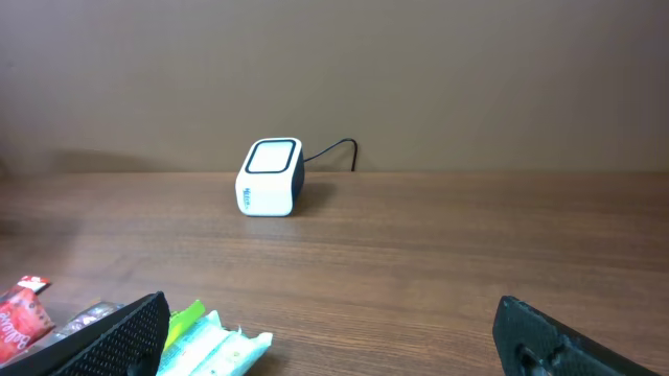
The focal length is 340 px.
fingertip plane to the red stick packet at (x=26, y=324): 16.8 centimeters
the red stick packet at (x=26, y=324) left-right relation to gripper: left
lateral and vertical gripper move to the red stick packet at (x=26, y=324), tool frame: left 29.7 centimeters; down 18.6 centimeters
